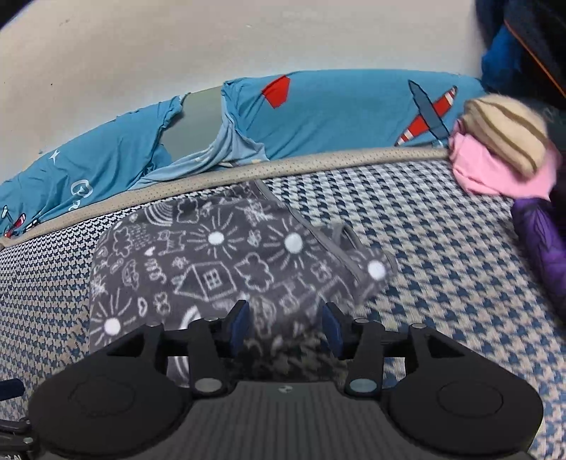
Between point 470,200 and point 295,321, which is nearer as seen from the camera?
point 295,321

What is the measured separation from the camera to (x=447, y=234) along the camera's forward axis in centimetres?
27.9

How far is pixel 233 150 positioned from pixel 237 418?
0.442 meters

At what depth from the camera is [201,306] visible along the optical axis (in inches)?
7.99

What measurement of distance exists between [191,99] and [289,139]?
0.652ft

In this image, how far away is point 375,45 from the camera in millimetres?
399

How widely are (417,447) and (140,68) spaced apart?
64.9 cm

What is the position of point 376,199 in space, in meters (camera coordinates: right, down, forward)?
(0.129, -0.067, 0.349)

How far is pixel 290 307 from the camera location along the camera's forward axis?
0.195 m

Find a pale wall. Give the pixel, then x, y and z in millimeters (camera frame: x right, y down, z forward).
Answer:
(176,46), at (-216, -406, 390)

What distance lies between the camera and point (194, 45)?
1.291 ft

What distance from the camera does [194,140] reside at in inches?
17.27

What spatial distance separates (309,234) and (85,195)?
53.0 centimetres

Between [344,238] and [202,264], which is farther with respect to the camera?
[344,238]

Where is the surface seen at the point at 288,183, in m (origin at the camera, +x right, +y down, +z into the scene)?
(0.007, -0.101, 0.414)

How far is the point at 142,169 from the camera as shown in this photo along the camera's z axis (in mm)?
448

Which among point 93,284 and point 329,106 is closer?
point 93,284

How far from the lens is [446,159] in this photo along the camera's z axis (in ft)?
1.378
